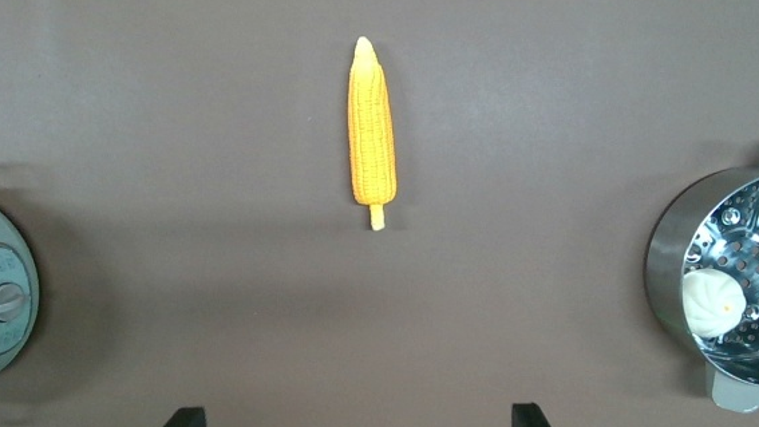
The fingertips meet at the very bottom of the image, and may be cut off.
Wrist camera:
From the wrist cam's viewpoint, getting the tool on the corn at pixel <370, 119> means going up.
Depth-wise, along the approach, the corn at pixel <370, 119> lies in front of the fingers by 0.40 m.
